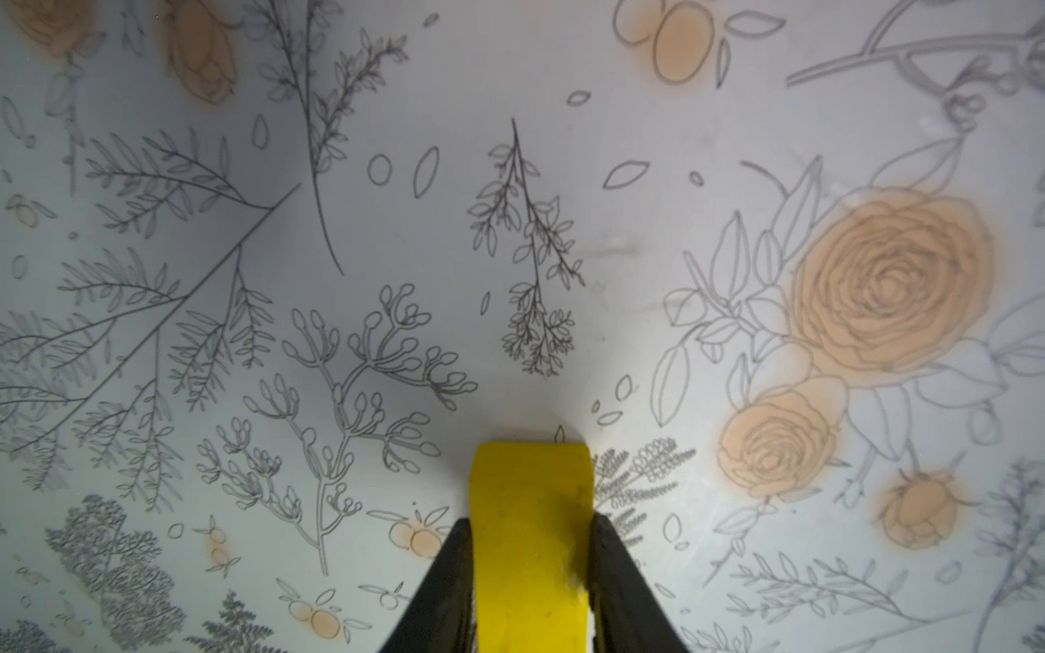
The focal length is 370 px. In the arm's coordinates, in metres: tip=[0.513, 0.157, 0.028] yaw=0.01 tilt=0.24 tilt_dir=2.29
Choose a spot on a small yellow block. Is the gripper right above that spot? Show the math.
Small yellow block: pixel (531, 484)
Spot straight below the gripper: (529, 537)
Offset right in the image ≈ 0.001 m
Offset up in the image ≈ 0.017 m
Image right, in the arm's axes = (cos(yaw), sin(yaw)) = (cos(0.01), sin(0.01)) = (1.000, 0.010)
Image up, in the arm's axes = (-sin(yaw), cos(yaw)) = (-0.010, 1.000)
Move = offset right × image right + offset up × image up = 0.001 × (1.000, 0.010) + 0.017 × (-0.010, 1.000) = (0.001, 0.017) m
Target = tip + move = (0.513, 0.157) + (0.001, 0.017) = (0.514, 0.174) m
Length of the move = √(0.001² + 0.017²) = 0.017 m
Lined up (within 0.02 m)? 0.017 < 0.02, so yes
